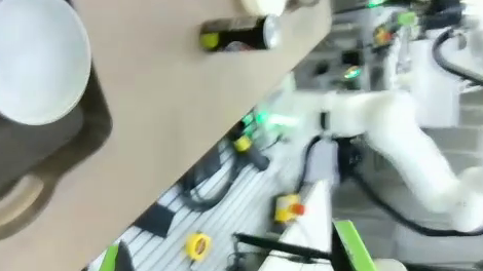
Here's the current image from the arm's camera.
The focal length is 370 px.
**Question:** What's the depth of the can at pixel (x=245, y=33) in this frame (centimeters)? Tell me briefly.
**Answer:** From the lens, the can at pixel (x=245, y=33) is about 48.8 centimeters away.

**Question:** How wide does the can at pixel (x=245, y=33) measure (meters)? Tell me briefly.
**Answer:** The width across the can at pixel (x=245, y=33) works out to 0.045 meters.

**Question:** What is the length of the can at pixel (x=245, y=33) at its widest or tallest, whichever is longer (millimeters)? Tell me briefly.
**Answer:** The true length of the can at pixel (x=245, y=33), not its pixel size, is 113 millimeters.

